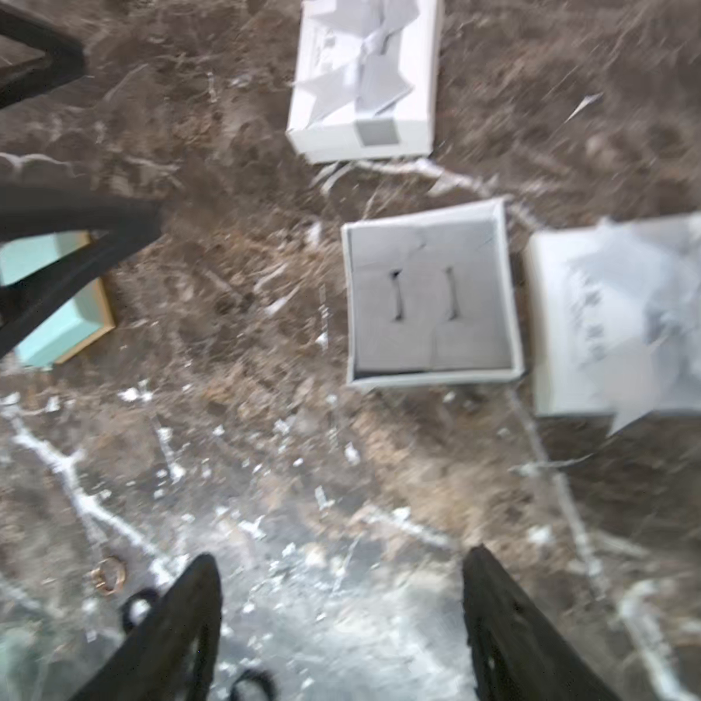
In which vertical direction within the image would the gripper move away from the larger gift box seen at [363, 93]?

Down

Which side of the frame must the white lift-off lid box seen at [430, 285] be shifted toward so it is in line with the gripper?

Left

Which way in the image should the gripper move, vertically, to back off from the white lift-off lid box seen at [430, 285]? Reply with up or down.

Down

